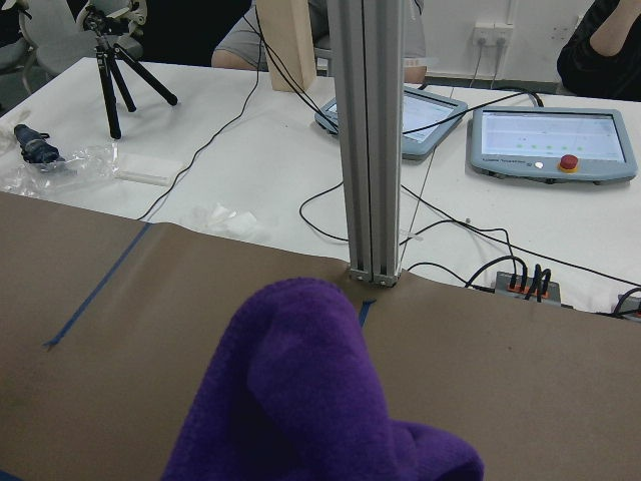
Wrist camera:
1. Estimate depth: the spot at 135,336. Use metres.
0.635 m
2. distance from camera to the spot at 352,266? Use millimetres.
636 mm
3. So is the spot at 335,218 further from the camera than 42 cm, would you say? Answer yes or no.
yes
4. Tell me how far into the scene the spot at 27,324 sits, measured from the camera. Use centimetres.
66.8 cm
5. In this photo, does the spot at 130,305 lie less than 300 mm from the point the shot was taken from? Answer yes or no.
no
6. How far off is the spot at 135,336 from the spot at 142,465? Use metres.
0.177 m
